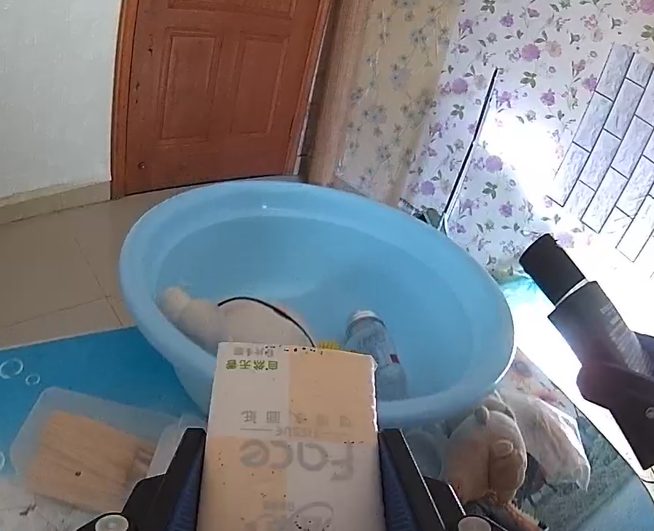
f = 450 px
Input: Any idea how far the brown plush bear @ (495, 446) is from the spot at (350, 233)? Report lengths in cm. Leave out the unit.
Output: 22
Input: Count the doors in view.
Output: One door
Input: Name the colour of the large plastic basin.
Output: Light blue
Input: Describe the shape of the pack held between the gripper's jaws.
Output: It is a rectangular block.
